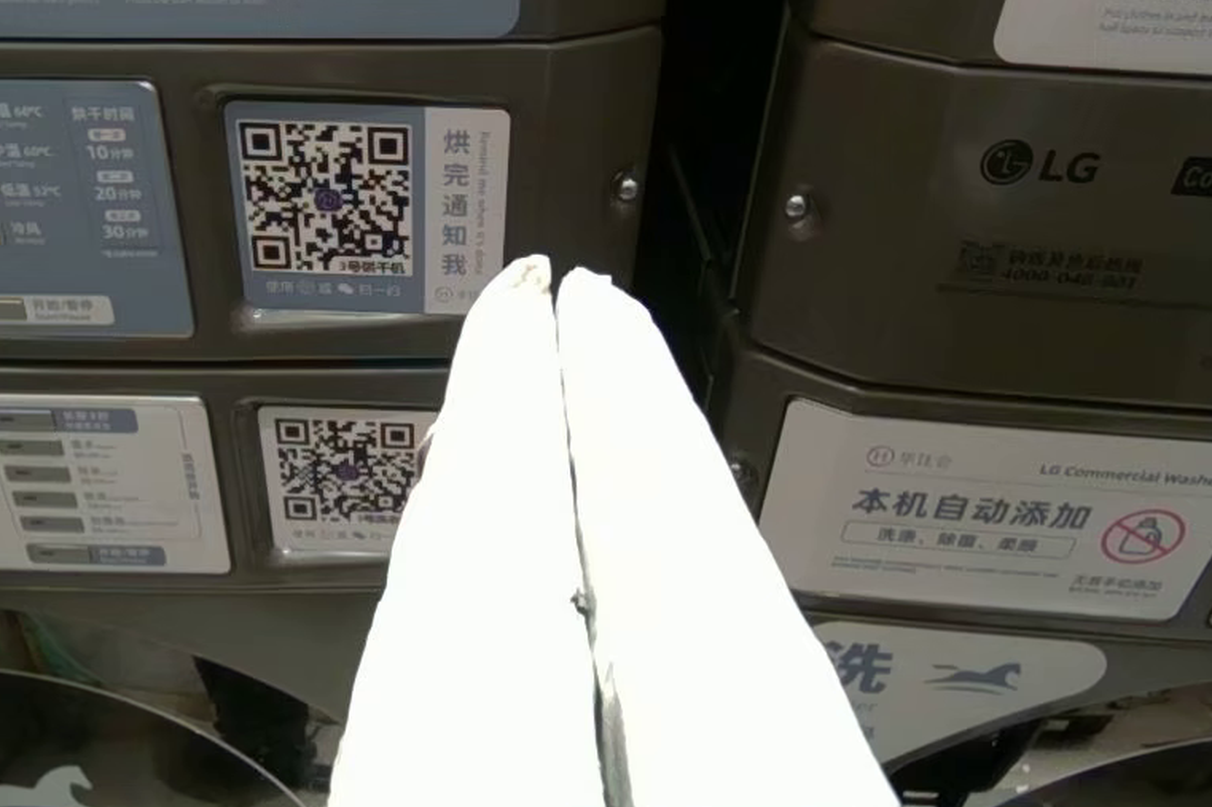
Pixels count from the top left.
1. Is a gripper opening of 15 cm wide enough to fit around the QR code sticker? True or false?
true
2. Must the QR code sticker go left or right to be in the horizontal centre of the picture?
right
